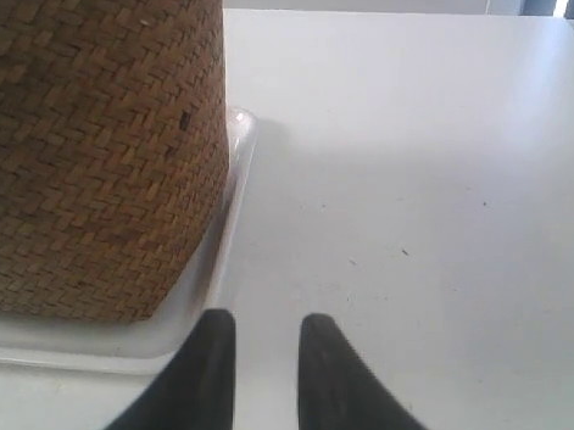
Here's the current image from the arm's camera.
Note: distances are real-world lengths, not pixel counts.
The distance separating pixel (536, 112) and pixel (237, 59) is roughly 28.5cm.
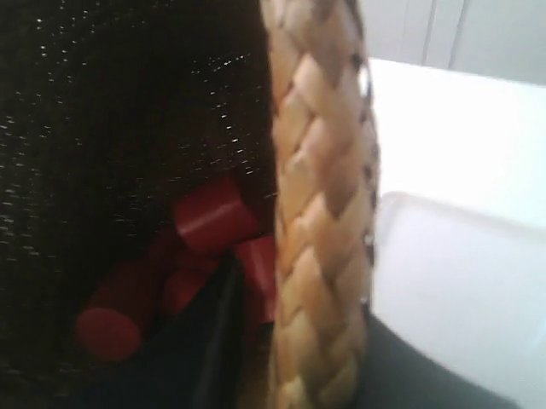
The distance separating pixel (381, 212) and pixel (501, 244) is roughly 12.6cm.
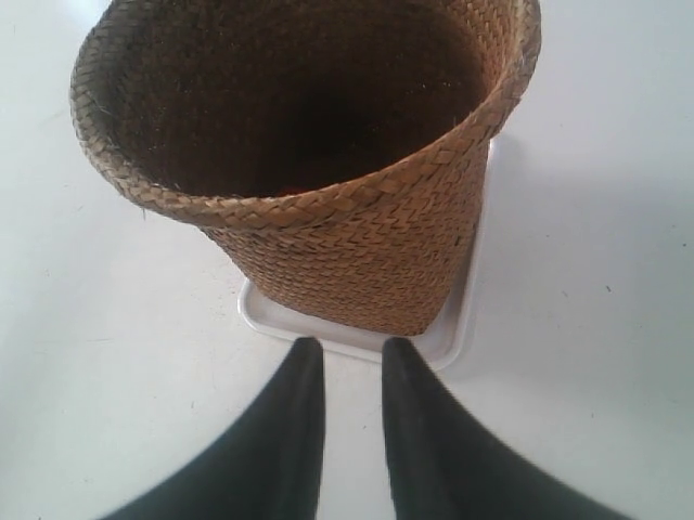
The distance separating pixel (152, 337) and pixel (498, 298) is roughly 30.7cm.
